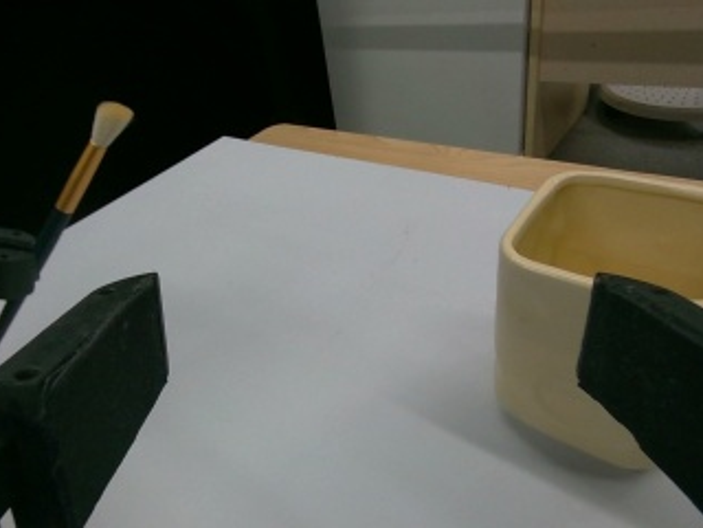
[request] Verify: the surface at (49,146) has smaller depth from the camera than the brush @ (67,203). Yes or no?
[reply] no
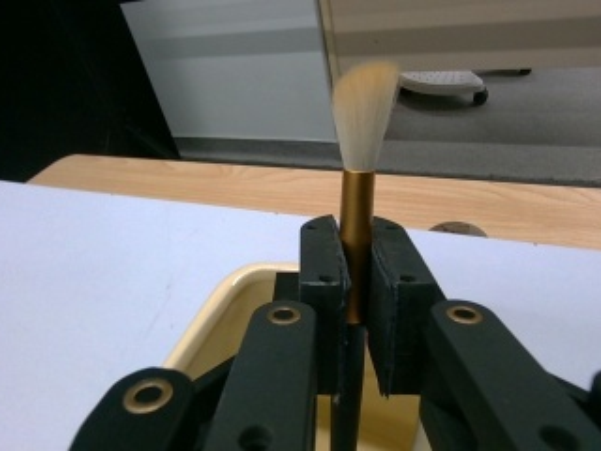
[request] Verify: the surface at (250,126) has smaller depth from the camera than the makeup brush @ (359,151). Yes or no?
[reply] no
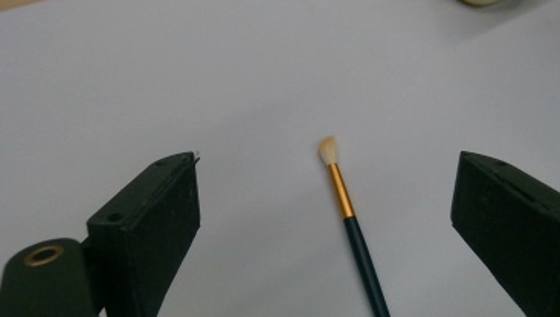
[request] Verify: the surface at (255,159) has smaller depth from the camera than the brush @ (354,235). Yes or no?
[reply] no
